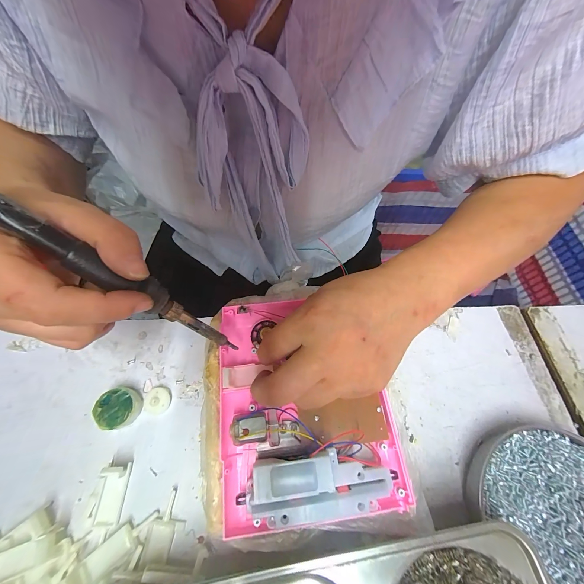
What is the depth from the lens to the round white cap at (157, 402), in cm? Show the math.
Opposite edges: (157, 386), (157, 415)
True span across the line of sight ~ 2.6 cm
Span in the image = 415 - 386 = 29 px
Focal length ~ 250 px
Distance = focal length * true span / span in the image = 250 * 2.6 / 29 = 22.4 cm
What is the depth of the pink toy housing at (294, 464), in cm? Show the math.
Opposite edges: (298, 300), (298, 528)
True span across the line of sight ~ 18.6 cm
Span in the image = 528 - 300 = 228 px
Distance = focal length * true span / span in the image = 250 * 18.6 / 228 = 20.4 cm
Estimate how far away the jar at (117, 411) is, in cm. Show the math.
Opposite edges: (92, 408), (142, 408)
True span across the line of sight ~ 4.4 cm
Span in the image = 142 - 92 = 50 px
Distance = focal length * true span / span in the image = 250 * 4.4 / 50 = 22.0 cm
